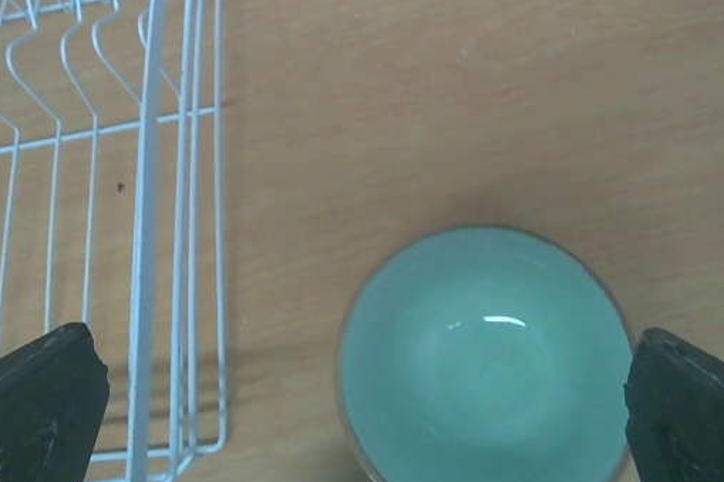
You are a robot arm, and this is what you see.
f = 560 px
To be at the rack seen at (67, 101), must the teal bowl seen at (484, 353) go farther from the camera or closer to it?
farther
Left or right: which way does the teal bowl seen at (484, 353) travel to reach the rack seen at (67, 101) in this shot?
left
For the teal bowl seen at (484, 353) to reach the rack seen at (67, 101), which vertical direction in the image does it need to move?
up
